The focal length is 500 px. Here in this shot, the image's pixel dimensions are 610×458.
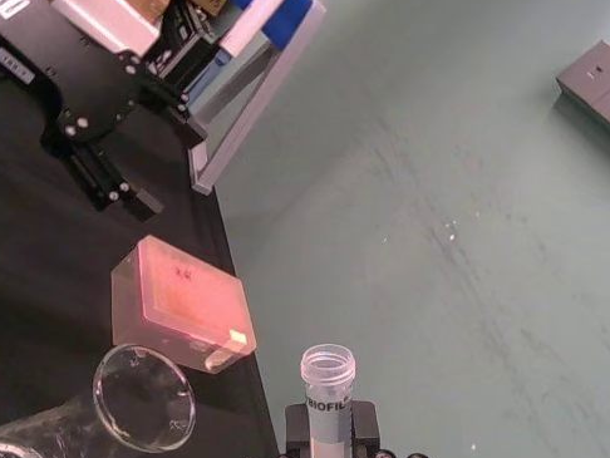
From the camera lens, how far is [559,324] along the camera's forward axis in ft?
2.217

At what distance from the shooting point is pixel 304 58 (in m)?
1.312

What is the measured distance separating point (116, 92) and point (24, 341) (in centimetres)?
18.1

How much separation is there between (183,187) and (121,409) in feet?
1.533

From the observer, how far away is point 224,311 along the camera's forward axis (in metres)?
0.435

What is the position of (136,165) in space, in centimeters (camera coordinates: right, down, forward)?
(-19.8, -7.5, 58.5)

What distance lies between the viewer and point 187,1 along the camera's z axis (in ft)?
5.288

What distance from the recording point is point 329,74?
47.75 inches

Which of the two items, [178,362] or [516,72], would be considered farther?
[516,72]

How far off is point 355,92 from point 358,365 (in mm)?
615

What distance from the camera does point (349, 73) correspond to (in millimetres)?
1167

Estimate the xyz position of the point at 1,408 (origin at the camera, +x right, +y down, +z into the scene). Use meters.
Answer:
(-0.184, 0.109, 0.295)

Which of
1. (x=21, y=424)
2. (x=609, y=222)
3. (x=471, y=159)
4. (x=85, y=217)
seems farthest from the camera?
(x=471, y=159)

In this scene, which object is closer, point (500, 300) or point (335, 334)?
point (500, 300)

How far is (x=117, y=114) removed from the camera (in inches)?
11.95

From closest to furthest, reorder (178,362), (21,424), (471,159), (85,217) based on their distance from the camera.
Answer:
1. (21,424)
2. (178,362)
3. (85,217)
4. (471,159)

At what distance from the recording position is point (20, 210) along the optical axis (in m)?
0.405

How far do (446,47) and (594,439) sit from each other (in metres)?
0.763

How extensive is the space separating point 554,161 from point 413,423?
46.5cm

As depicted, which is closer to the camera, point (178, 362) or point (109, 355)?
point (109, 355)

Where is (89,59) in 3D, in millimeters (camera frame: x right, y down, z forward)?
(-130, -103, 302)

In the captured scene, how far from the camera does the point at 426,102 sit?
98.9 cm

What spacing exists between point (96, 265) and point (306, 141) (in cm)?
79.6
